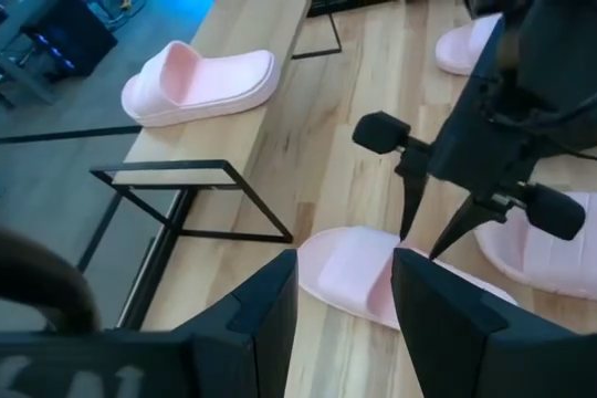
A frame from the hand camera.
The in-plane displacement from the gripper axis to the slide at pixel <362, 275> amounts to 39 millimeters to the right and 145 millimeters down.
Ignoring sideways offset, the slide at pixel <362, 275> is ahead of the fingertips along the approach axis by 231 millimeters.
